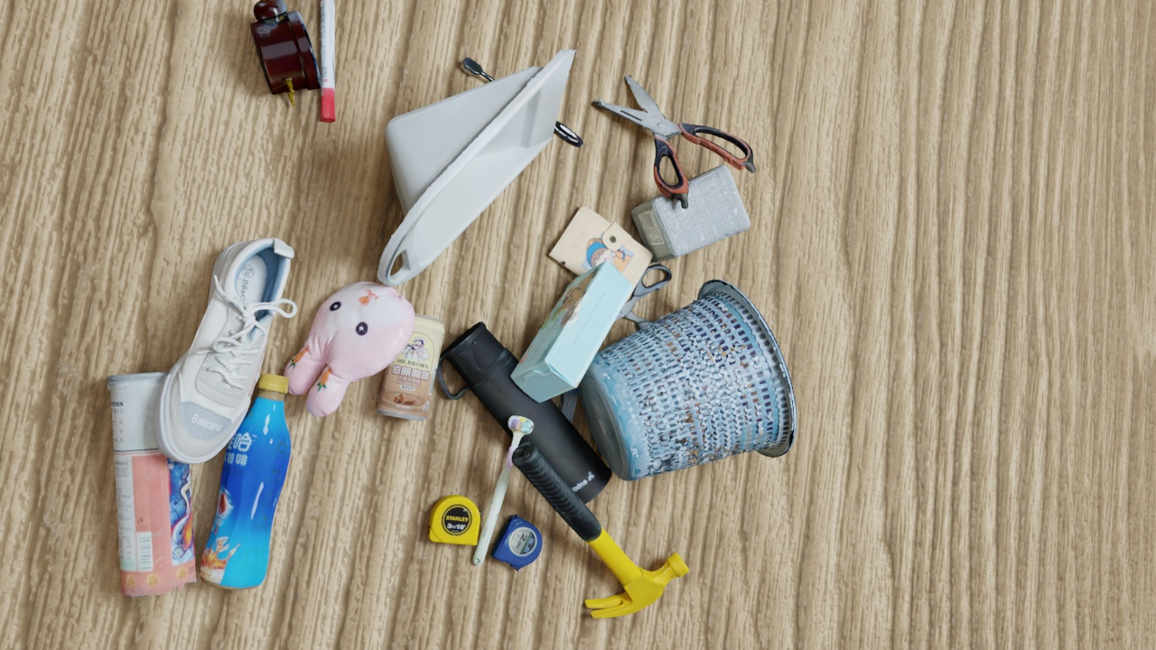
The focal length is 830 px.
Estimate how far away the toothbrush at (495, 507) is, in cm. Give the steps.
Edge pixels: (520, 416), (480, 564)
Real size parallel to the image plane ≈ 17.8 cm
Size in the image = √((520 - 480)² + (564 - 416)²) = 153 px
Distance from the camera = focal length · real size / size in the image = 830 · 17.8 / 153 = 96.6 cm
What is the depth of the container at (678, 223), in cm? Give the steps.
Edge pixels: (640, 235), (739, 194)
Real size parallel to the image plane ≈ 13.9 cm
Size in the image = √((739 - 640)² + (235 - 194)²) = 107 px
Distance from the camera = focal length · real size / size in the image = 830 · 13.9 / 107 = 107.8 cm
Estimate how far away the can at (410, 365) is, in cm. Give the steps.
Edge pixels: (426, 316), (399, 418)
Real size parallel to the image plane ≈ 11.9 cm
Size in the image = √((426 - 399)² + (418 - 316)²) = 106 px
Distance from the camera = focal length · real size / size in the image = 830 · 11.9 / 106 = 93.2 cm
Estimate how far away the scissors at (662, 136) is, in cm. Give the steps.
Edge pixels: (601, 100), (684, 207)
Real size parallel to the image plane ≈ 17.1 cm
Size in the image = √((684 - 601)² + (207 - 100)²) = 135 px
Distance from the camera = focal length · real size / size in the image = 830 · 17.1 / 135 = 105.1 cm
